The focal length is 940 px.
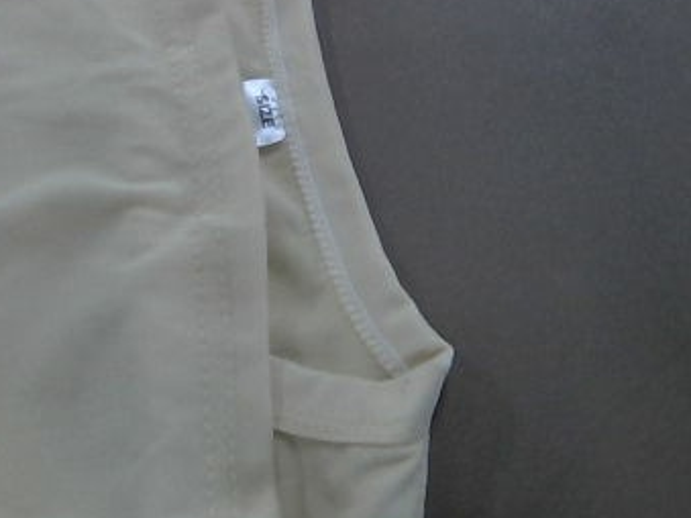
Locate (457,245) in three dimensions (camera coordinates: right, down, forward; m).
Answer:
(0.030, -0.004, 0.252)

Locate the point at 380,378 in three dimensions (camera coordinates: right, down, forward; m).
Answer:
(0.009, 0.030, 0.241)

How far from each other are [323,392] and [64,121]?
0.345 ft

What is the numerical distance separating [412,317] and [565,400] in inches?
1.67

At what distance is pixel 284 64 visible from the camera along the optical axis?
0.877 feet

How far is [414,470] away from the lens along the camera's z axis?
233mm

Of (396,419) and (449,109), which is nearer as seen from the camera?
(396,419)

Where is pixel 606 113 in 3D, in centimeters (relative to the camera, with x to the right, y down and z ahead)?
(7.1, -4.0, 25.9)

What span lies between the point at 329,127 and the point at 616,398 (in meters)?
0.103

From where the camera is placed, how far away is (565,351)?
0.796ft

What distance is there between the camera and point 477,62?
266mm

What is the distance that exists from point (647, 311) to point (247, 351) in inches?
3.99

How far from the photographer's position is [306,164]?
10.18 inches

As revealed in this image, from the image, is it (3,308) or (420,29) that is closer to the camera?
(3,308)

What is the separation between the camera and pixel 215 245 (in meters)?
0.246

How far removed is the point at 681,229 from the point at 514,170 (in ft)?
0.148

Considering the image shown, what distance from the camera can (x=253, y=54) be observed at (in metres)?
0.269

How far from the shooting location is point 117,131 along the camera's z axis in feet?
0.848

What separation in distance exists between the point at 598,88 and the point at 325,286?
94mm

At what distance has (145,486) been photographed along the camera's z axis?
236 millimetres

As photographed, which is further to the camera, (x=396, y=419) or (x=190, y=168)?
(x=190, y=168)
